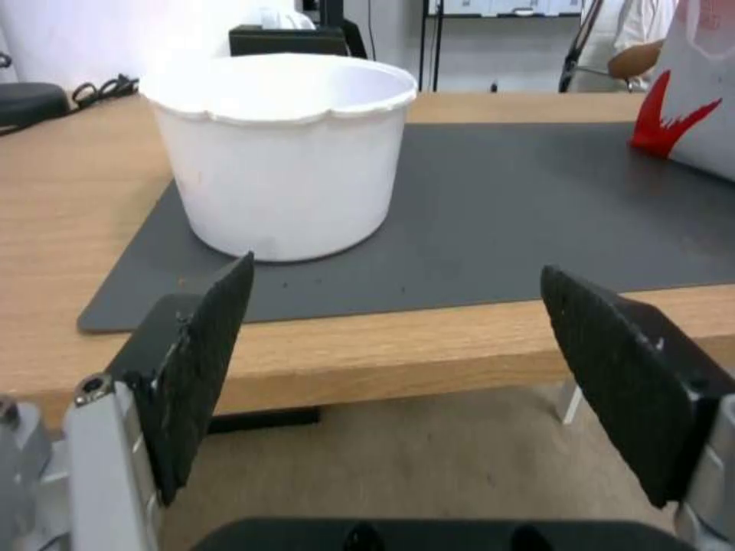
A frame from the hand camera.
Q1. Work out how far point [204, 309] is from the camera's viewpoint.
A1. 96 millimeters

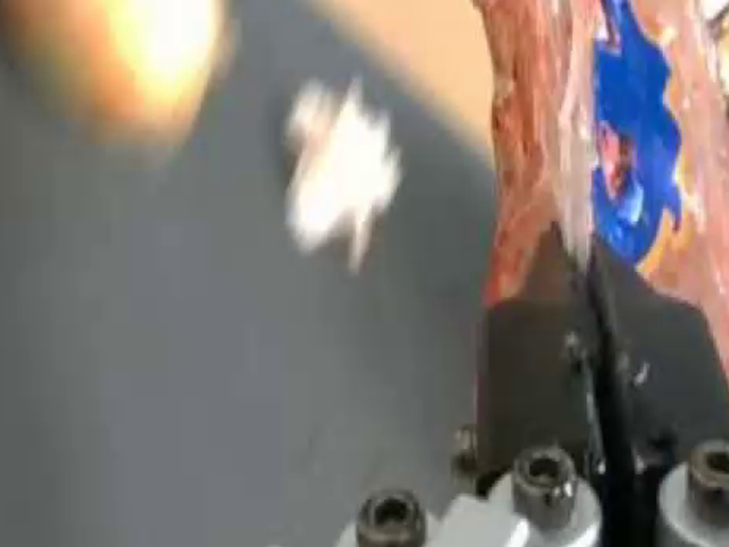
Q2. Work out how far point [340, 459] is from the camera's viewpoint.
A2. 331 millimeters

